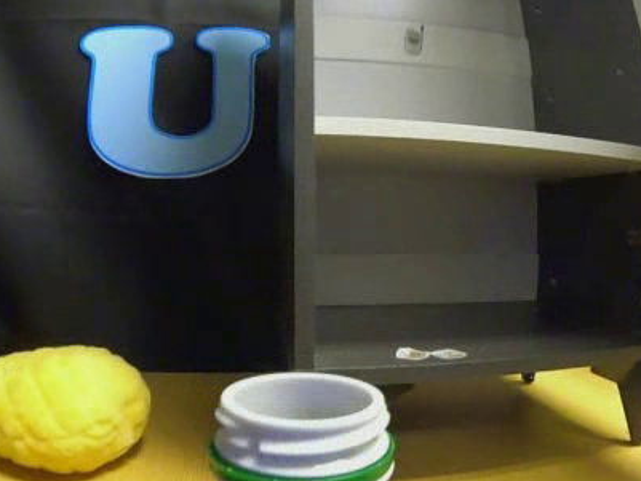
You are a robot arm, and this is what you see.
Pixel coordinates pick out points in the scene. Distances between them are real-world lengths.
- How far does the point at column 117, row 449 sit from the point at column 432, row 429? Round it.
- 0.34 m
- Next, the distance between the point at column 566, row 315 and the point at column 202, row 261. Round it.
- 0.53 m
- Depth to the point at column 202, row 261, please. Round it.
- 0.78 m
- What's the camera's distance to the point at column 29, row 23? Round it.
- 0.71 m
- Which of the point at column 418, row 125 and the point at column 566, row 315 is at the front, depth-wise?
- the point at column 418, row 125
